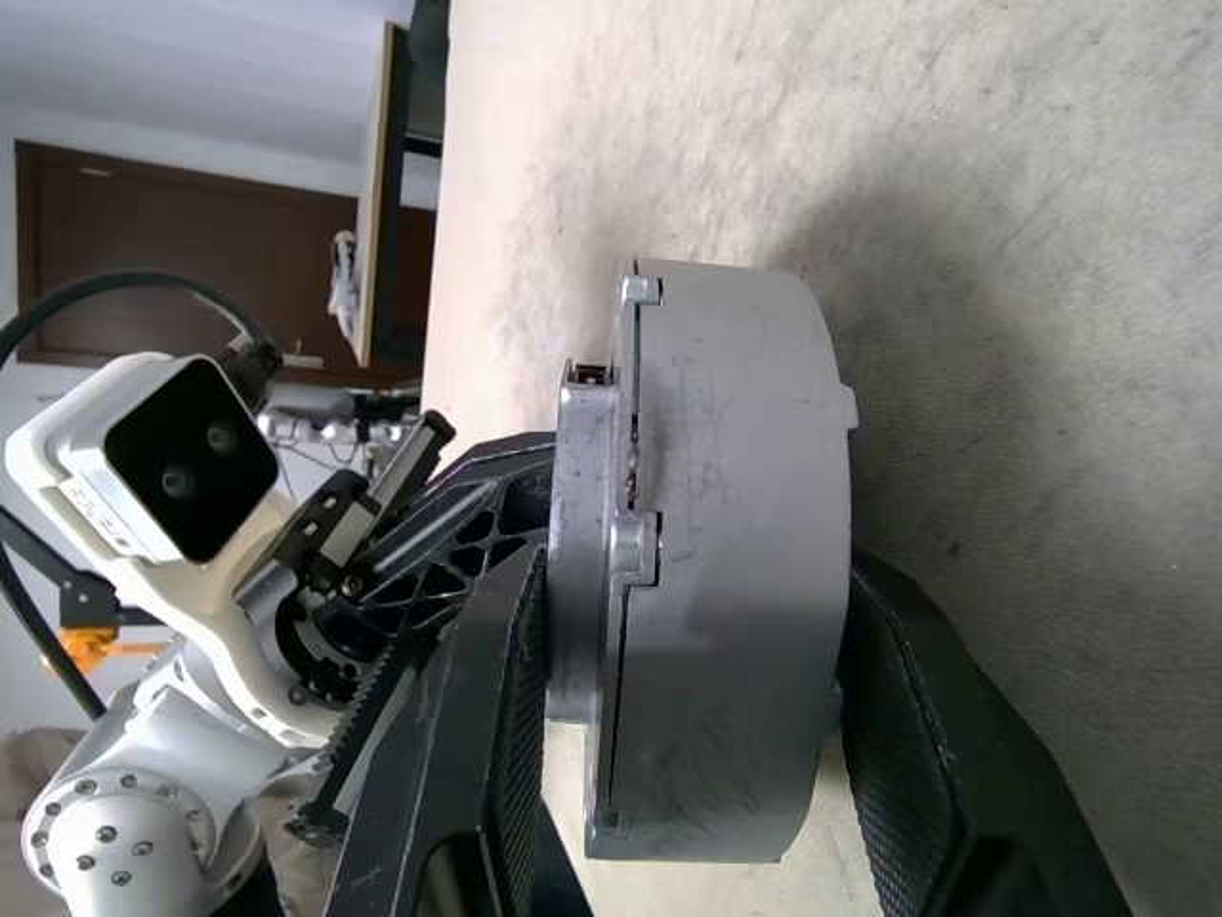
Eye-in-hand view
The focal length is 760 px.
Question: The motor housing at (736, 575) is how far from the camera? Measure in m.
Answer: Estimated at 0.078 meters.

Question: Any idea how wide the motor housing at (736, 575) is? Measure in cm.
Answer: 3.2 centimeters

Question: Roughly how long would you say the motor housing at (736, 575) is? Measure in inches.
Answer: It comes to about 2.8 inches.

